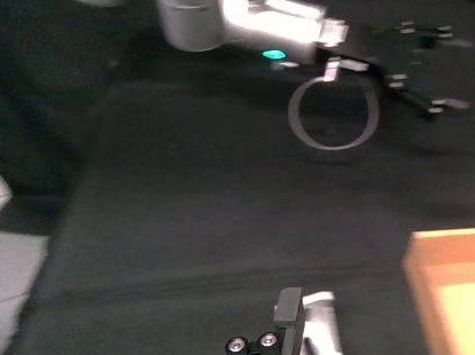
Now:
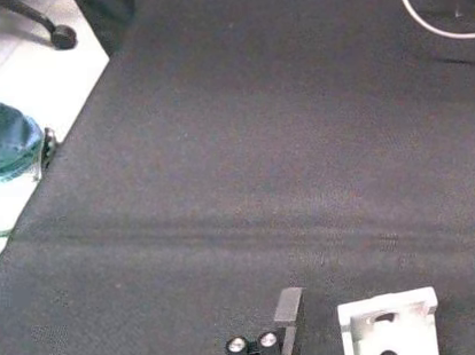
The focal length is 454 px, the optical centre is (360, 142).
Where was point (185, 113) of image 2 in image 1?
[149, 210]
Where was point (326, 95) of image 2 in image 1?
[248, 191]
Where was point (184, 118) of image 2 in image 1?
[149, 213]
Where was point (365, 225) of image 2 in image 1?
[284, 270]
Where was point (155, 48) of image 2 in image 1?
[116, 164]
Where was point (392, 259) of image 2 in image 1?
[303, 288]
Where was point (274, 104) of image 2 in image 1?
[213, 199]
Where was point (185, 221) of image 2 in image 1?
[164, 281]
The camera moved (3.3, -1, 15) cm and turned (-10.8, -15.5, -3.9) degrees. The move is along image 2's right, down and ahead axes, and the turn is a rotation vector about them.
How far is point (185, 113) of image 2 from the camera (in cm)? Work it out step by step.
Same point in image 1: (149, 210)
Lens distortion: small
With the camera's turn undone = (149, 210) rotated by (10.8, 15.5, 3.9) degrees = (285, 112)
Parallax in x = 285 - 185 = 100 px
Pixels from centre = 285 - 360 = -75 px
Depth = (focal length * move right - pixels from centre * move ahead) / parallax = (454 * 3.3 - (-75) * 15) / 100 = (1498.2 - (-1125)) / 100 = 2623.2 / 100 = 26.2 cm
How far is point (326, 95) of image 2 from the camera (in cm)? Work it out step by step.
Same point in image 1: (248, 191)
Lens distortion: small
With the camera's turn undone = (248, 191) rotated by (10.8, 15.5, 3.9) degrees = (373, 101)
Parallax in x = 373 - 326 = 47 px
Pixels from centre = 373 - 360 = 13 px
Depth = (focal length * move right - pixels from centre * move ahead) / parallax = (454 * 3.3 - 13 * 15) / 47 = (1498.2 - 195) / 47 = 1303.2 / 47 = 27.7 cm
